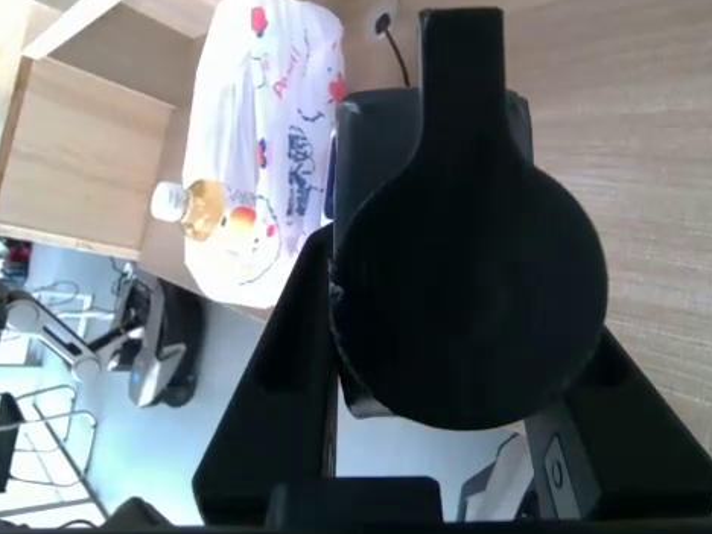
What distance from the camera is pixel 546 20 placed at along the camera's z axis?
427mm

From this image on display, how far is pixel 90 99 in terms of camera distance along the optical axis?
903 mm

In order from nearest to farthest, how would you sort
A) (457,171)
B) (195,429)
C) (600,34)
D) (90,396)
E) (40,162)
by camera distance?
(457,171) < (600,34) < (40,162) < (195,429) < (90,396)

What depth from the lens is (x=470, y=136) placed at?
0.215 ft

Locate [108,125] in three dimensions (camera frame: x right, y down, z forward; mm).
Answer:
(-456, -262, 928)

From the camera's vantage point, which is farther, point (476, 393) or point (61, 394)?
point (61, 394)

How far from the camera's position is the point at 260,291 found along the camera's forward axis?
553mm

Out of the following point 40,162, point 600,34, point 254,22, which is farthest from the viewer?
point 40,162

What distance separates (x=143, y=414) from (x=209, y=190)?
7.401ft

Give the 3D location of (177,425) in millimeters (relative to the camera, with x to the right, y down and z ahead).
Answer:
(-779, 692, 2193)

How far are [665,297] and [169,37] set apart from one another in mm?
950

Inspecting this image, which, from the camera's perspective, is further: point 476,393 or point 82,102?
point 82,102

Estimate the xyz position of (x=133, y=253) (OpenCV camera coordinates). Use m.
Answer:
(-0.441, -0.028, 0.999)

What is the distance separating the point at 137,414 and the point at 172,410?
0.370m

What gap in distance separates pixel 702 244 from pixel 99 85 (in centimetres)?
96.1

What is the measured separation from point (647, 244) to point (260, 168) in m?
0.363

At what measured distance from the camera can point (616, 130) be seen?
1.191 feet

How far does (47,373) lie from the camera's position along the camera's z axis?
3.585m

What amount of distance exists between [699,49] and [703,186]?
100mm

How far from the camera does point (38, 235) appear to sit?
0.889 meters

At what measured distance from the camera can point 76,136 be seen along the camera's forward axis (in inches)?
35.47

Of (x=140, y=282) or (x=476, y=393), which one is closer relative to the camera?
(x=476, y=393)

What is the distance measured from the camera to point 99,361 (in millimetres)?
2034
